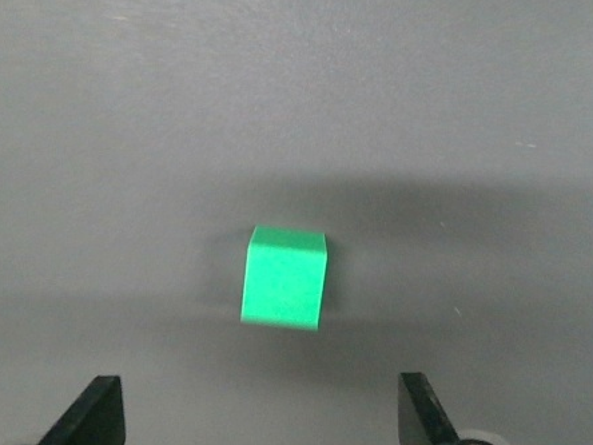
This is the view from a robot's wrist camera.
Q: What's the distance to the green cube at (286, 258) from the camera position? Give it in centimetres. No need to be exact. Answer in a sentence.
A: The green cube at (286, 258) is at a depth of 22 centimeters.
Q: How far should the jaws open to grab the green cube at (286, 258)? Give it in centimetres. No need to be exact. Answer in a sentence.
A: The real-world width of the green cube at (286, 258) is close to 3 centimeters.
